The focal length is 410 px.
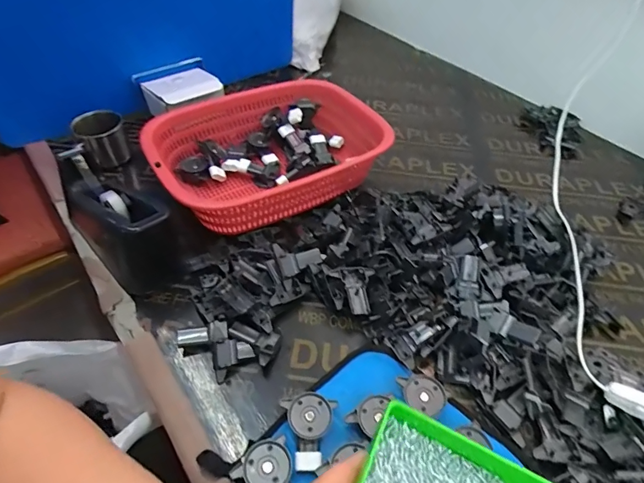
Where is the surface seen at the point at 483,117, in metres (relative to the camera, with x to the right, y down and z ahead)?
(0.338, -0.260, 0.857)

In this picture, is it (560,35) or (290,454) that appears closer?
(290,454)

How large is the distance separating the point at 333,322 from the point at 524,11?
105.1 cm

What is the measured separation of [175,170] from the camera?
642 mm

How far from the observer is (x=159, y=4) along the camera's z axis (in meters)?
0.511

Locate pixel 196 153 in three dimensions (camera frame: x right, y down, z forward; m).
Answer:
(-0.199, -0.141, 0.651)

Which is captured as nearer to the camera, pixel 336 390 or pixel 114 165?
pixel 336 390

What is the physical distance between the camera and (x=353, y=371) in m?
0.452

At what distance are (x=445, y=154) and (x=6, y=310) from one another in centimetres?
107.0

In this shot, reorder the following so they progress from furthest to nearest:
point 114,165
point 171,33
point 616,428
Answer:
1. point 114,165
2. point 171,33
3. point 616,428

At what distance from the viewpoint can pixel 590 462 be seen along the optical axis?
1.289 ft

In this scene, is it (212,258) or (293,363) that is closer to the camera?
(293,363)

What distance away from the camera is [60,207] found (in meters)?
0.626

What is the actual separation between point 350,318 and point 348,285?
0.137ft

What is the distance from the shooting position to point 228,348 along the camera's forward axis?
0.448 metres

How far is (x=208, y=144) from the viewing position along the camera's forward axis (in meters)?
0.646

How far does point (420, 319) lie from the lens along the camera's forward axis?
1.585 feet

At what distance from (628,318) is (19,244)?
1185mm

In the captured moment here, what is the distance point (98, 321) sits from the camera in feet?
3.647

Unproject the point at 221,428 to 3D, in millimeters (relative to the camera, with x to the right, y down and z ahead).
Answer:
(-101, 187, 410)

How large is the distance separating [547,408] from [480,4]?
3.340 feet

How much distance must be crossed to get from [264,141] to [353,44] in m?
0.503

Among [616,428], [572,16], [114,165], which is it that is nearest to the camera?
[616,428]
